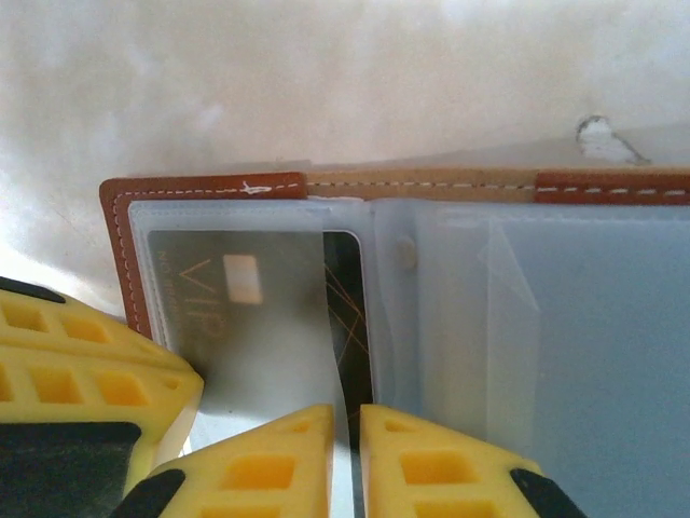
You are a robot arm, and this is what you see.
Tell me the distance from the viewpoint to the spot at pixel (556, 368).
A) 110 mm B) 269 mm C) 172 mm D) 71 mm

D) 71 mm

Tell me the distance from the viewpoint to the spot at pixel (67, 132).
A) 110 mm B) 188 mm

A) 110 mm

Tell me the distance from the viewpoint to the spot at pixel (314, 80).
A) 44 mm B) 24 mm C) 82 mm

C) 82 mm

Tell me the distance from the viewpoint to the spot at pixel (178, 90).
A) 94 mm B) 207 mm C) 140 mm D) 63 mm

A) 94 mm

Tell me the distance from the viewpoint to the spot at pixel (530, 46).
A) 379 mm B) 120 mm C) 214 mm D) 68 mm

D) 68 mm

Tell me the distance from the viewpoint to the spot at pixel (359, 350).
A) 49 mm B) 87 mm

B) 87 mm

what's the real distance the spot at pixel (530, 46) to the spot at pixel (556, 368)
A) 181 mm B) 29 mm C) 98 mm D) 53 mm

D) 53 mm

